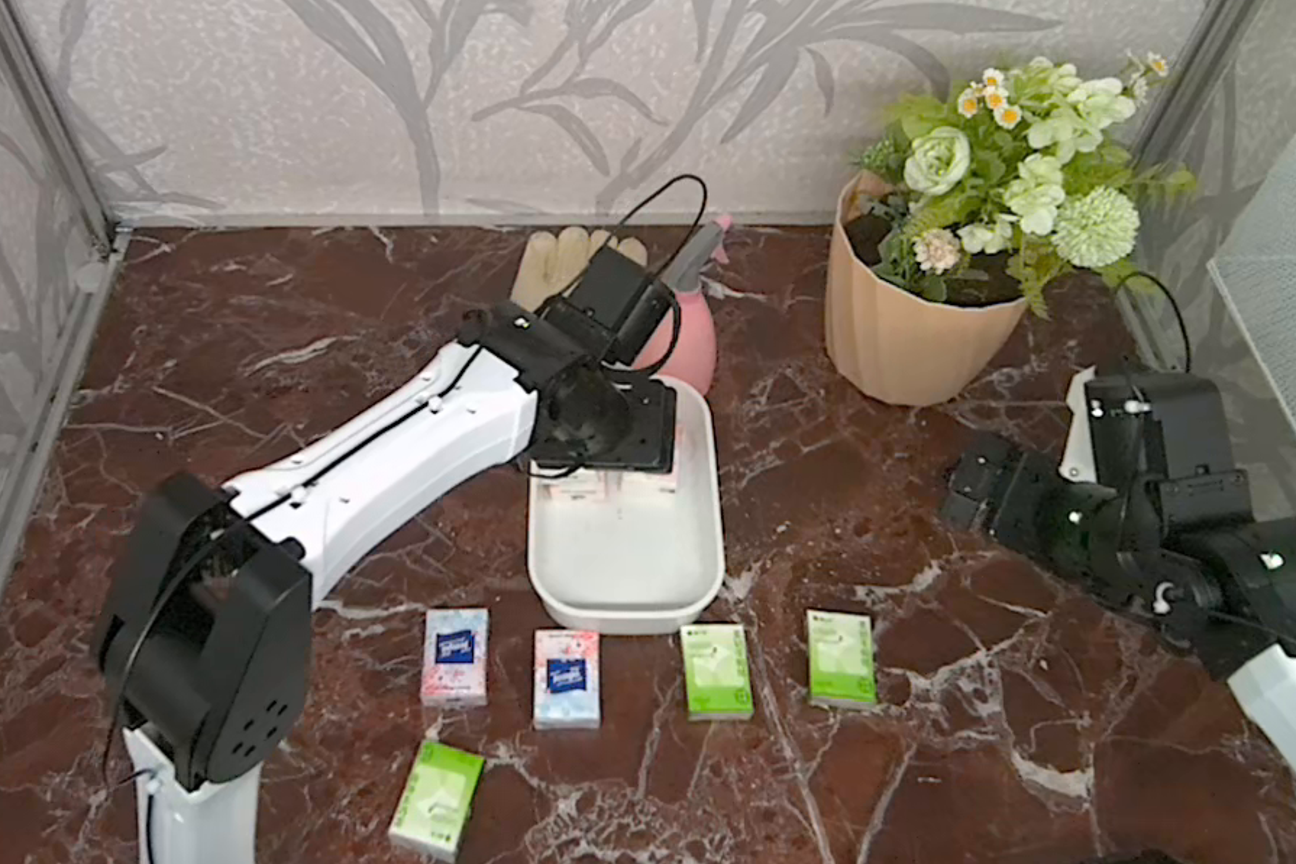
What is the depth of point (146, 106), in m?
1.143
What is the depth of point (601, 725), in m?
0.861
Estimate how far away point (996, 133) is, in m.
0.883
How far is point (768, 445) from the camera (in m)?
1.045
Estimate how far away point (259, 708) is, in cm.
49.5
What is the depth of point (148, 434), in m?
1.047
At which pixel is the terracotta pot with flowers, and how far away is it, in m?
(976, 201), 0.875 m
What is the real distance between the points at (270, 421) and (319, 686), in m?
0.283
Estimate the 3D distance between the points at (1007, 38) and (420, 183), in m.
0.651
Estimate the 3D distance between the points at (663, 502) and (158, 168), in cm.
68.9
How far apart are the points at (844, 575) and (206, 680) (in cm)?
63.0
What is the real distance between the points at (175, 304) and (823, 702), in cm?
77.0
